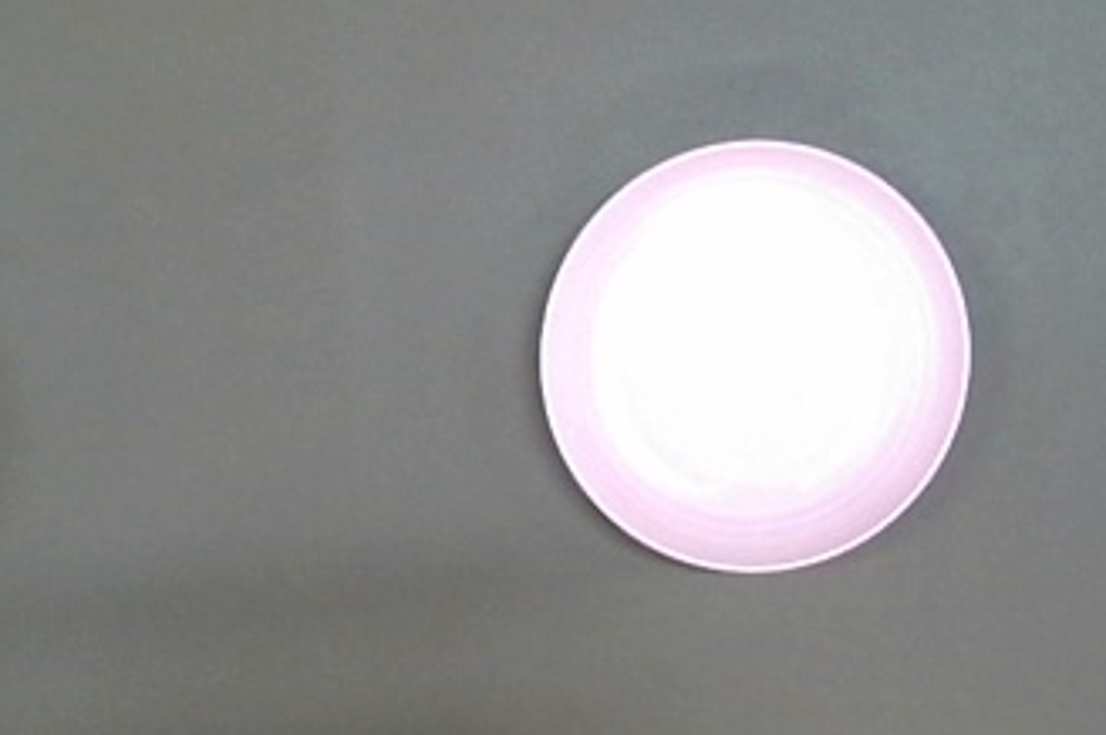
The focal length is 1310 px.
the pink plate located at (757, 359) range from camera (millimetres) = 616
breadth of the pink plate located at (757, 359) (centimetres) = 20
